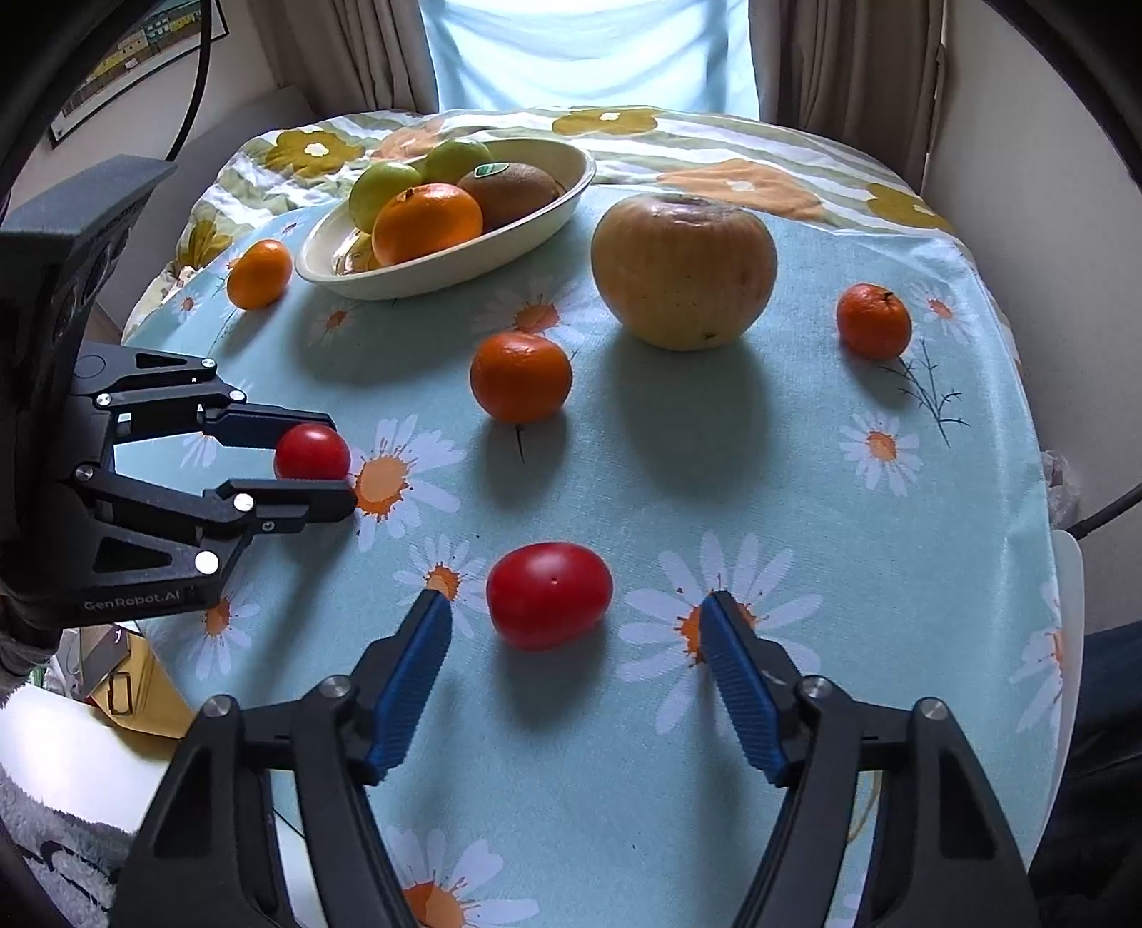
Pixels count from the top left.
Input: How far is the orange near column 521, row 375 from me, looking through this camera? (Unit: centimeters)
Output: 14 cm
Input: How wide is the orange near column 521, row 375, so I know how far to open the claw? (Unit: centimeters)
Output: 4 cm
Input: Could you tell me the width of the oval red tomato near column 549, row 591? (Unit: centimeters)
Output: 3 cm
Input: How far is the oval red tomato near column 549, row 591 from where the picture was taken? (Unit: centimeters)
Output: 11 cm
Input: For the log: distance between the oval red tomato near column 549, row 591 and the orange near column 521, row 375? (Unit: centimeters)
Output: 7 cm
